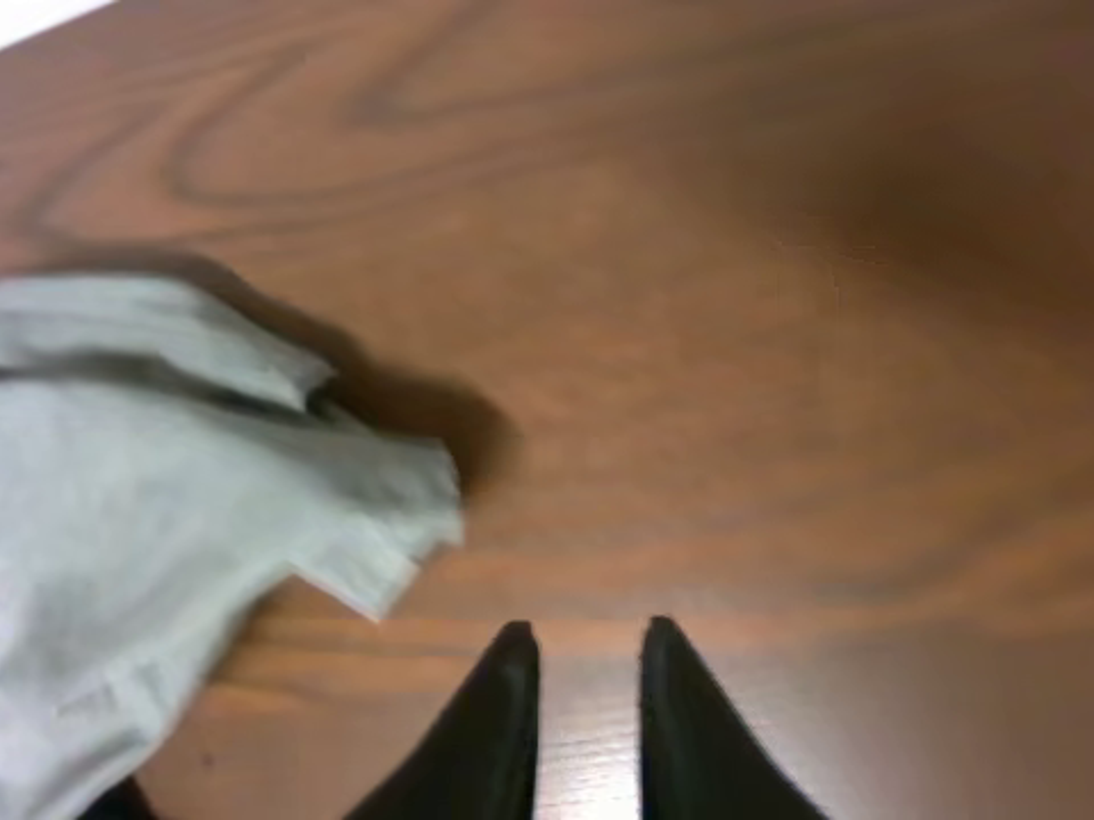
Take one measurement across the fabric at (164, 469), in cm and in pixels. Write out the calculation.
Actual size ≈ 19.9 cm
Endpoints: (164, 281), (164, 739)
Apparent size = 739 - 281 = 458 px
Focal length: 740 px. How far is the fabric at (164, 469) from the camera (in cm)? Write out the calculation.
Distance = focal length · actual size / apparent size = 740 · 19.9 / 458 = 32.2 cm
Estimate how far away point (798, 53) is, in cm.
26.9
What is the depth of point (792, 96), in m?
0.268
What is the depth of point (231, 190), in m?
0.333
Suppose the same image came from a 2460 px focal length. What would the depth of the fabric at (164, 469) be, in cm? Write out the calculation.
Distance = focal length · actual size / apparent size = 2460 · 19.9 / 458 = 106.9 cm
